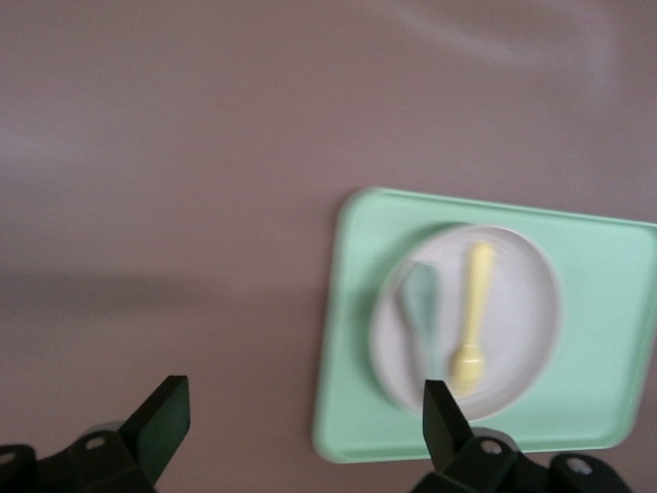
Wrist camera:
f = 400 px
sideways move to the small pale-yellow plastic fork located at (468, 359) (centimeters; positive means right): 14.3
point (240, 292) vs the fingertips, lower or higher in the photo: higher
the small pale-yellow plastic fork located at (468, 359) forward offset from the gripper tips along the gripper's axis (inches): 8.6
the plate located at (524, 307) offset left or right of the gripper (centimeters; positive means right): 20.5
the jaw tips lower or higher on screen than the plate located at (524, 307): lower
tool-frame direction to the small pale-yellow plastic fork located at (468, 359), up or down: down
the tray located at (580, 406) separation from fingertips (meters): 0.423
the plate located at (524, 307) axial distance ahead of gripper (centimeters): 23.8
